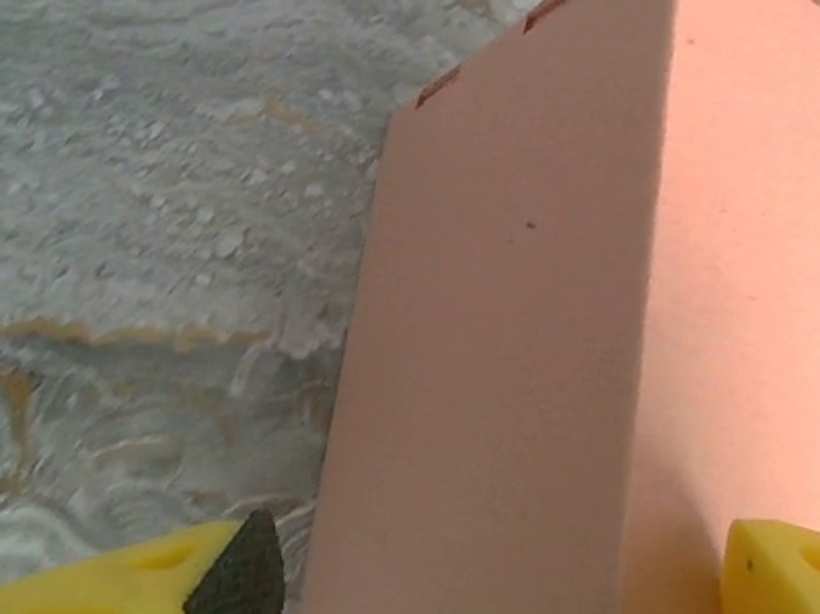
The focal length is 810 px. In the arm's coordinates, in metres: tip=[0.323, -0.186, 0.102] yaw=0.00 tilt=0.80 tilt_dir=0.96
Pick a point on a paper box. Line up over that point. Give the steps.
Paper box: at (638, 346)
Where the gripper would land: (278, 497)
Gap right in the picture ≈ 0.011 m
Gap up in the picture ≈ 0.025 m
Picture right, in the arm's axes = (cos(yaw), sin(yaw)) = (cos(0.00), sin(0.00)) = (1.000, 0.000)
Picture up, in the arm's axes = (-sin(yaw), cos(yaw)) = (0.000, 1.000)
Move = gap right × picture right + gap up × picture up = 0.011 × (1.000, 0.000) + 0.025 × (0.000, 1.000) = (0.011, 0.025) m
Target = tip + move = (0.323, -0.186) + (0.011, 0.025) = (0.334, -0.161) m
Distance to move = √(0.011² + 0.025²) = 0.027 m
Already lined up (within 0.02 m)? 0.027 ≥ 0.02, so no
